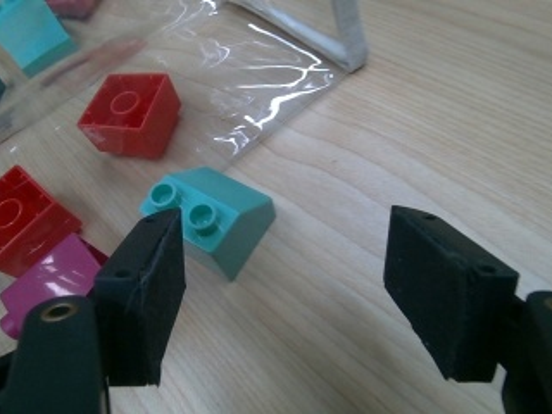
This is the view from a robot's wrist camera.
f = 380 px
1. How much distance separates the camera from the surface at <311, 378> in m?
0.118
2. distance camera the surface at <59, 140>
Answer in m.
0.178
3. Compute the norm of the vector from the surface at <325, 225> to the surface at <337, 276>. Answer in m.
0.020
